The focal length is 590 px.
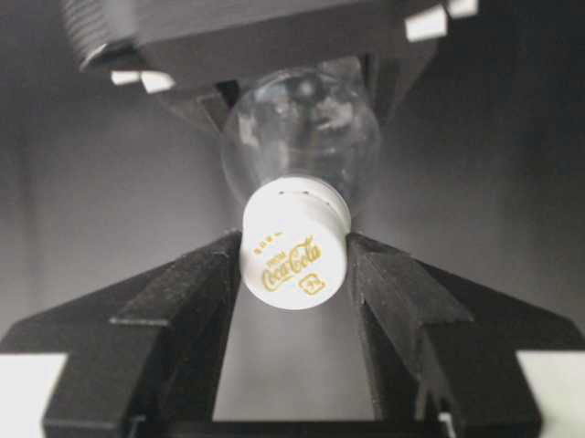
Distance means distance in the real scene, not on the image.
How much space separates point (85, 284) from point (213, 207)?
109 millimetres

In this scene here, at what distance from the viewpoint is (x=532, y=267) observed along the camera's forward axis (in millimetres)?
391

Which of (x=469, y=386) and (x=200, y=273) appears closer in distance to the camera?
(x=469, y=386)

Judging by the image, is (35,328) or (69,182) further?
(69,182)

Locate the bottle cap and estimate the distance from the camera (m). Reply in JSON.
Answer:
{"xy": [295, 255], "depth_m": 0.156}

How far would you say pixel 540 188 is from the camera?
0.36 meters

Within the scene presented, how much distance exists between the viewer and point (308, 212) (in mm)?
157

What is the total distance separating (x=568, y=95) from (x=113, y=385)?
0.33 meters

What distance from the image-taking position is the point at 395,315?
111mm

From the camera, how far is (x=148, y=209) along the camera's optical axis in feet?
1.24

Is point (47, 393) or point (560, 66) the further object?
point (560, 66)

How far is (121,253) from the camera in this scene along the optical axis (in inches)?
15.51

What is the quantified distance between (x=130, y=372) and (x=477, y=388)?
46 mm

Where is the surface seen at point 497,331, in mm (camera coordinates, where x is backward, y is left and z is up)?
(-85, -30, -15)

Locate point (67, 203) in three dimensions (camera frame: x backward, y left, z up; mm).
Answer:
(-378, 141, 15)

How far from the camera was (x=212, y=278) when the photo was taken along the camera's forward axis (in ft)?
0.40

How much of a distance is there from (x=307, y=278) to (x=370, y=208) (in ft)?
0.72

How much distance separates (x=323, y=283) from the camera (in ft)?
0.53
